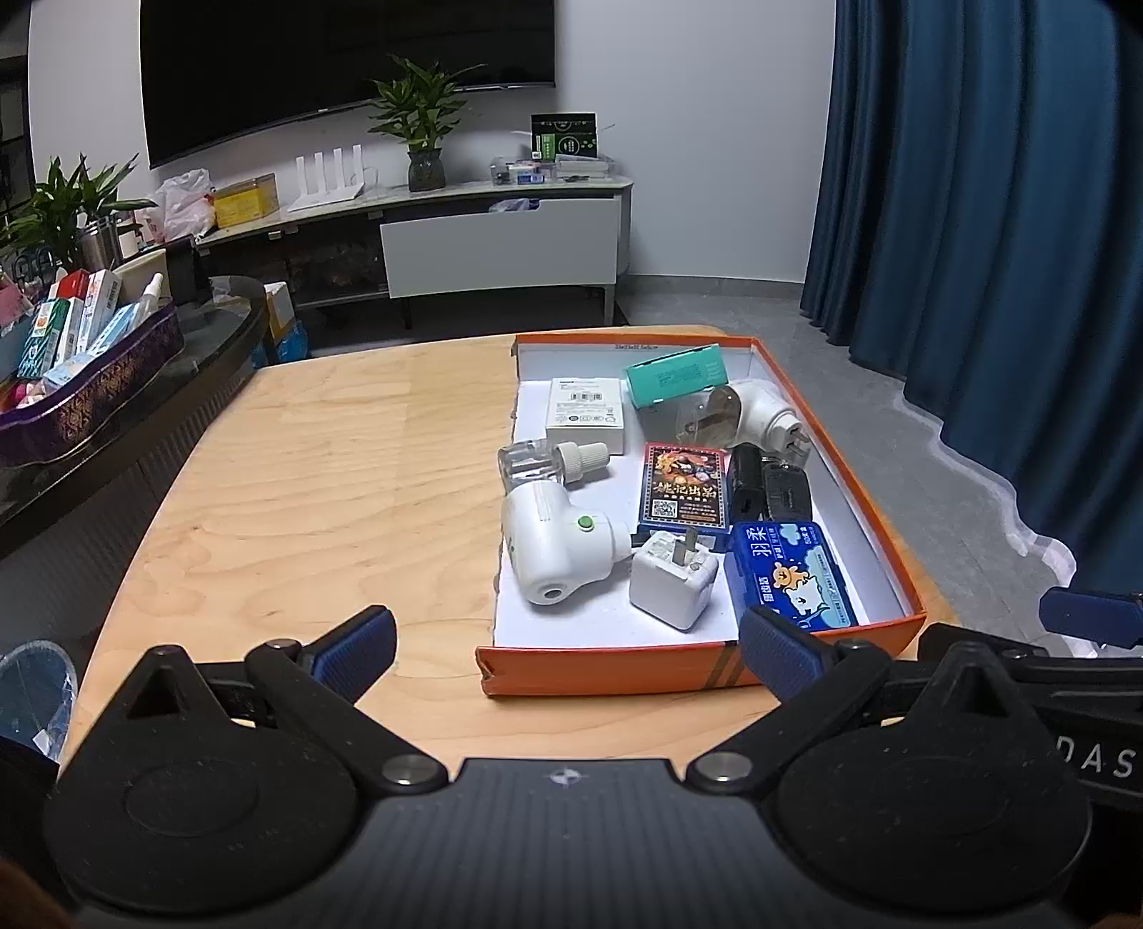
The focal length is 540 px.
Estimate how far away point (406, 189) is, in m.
1.317
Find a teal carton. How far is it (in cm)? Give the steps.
Location: (672, 375)
Opposite edges: (629, 388), (722, 362)
Apparent size = sqrt((722 - 629)**2 + (388 - 362)**2) = 97 px
Actual size ~ 6.9 cm
Depth = focal length * actual size / apparent size = 540 * 6.9 / 97 = 38.4 cm
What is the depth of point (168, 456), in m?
0.439
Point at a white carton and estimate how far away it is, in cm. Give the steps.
Location: (585, 408)
Opposite edges: (546, 416), (623, 416)
Apparent size = 623 - 546 = 77 px
Actual size ~ 5.7 cm
Depth = focal length * actual size / apparent size = 540 * 5.7 / 77 = 40.0 cm
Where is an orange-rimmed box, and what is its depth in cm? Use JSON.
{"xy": [609, 633], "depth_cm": 28.2}
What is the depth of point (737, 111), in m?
1.342
